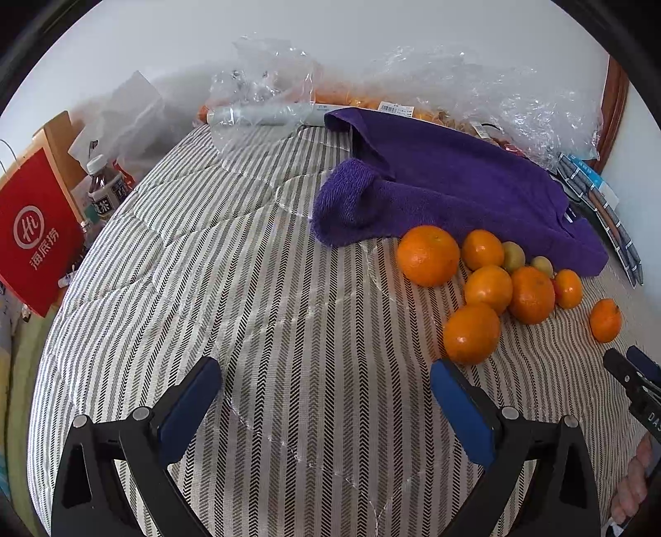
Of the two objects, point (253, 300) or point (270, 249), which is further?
point (270, 249)

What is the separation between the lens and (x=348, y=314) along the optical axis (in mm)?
139

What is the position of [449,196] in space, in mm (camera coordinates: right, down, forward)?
(86, -63, 155)

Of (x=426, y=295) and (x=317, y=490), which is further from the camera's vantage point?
(x=426, y=295)

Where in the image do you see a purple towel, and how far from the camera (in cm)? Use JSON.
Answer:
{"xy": [454, 185], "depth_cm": 23.0}

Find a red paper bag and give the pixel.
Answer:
[33,231]

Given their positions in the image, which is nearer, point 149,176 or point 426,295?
point 426,295

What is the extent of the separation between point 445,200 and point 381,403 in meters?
0.136

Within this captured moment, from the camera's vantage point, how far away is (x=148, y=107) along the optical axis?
27.6cm

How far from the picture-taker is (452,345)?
0.115 metres

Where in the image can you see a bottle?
(103, 189)

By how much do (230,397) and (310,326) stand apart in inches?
2.21

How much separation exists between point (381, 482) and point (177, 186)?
0.945ft

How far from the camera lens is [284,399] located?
10.9 centimetres

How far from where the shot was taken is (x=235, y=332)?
12.8 centimetres

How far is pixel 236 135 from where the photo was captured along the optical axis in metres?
0.223

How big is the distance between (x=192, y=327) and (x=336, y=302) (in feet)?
0.273

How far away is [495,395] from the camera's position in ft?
0.359

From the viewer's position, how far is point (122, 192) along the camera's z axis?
0.256 meters

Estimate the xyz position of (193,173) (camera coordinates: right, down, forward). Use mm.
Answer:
(-143, -121, 226)
